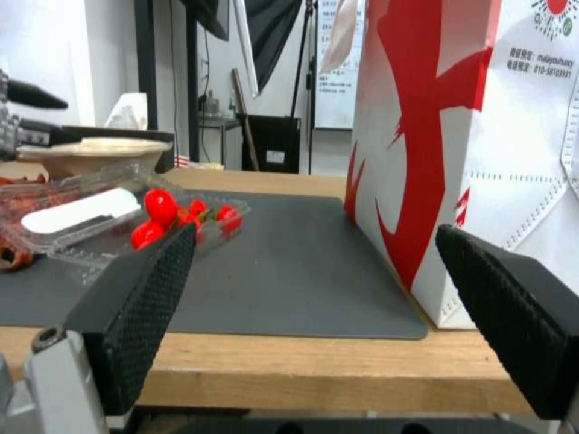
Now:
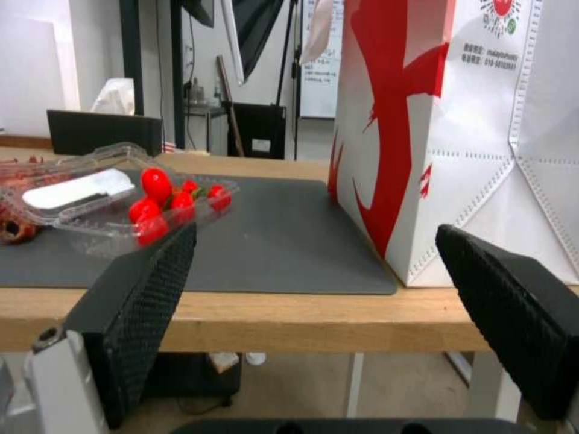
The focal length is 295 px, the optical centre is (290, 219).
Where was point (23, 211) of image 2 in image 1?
[19, 237]
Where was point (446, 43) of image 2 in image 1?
[489, 48]
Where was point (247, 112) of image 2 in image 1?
[262, 124]
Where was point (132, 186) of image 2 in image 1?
[138, 207]
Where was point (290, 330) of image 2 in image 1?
[304, 384]
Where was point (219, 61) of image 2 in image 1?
[234, 74]
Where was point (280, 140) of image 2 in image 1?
[295, 151]
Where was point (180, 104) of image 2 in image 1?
[195, 117]
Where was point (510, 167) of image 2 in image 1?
[562, 191]
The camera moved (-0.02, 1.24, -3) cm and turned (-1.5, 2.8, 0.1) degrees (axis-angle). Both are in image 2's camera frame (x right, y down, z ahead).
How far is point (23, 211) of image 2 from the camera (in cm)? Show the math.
In image 1: (19, 237)
Lens distortion: small
Without the rotation = (19, 237) rotated by (1.5, -2.8, -0.1) degrees = (-8, 230)
Shift in x = -8 - 23 = -31 px
Pixels from centre = -8 - 290 = -298 px
Depth = (focal length · move right - pixels from centre · move ahead) / shift = (295 · (-0.02) - (-298) · (-3)) / (-31) = (-5.9 - 894) / (-31) = -899.9 / (-31) = 29.0 cm
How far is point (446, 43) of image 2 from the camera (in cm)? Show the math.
In image 1: (489, 48)
Lens distortion: small, but non-square pixels can throw off triangulation
Estimated depth ≈ 22.5 cm
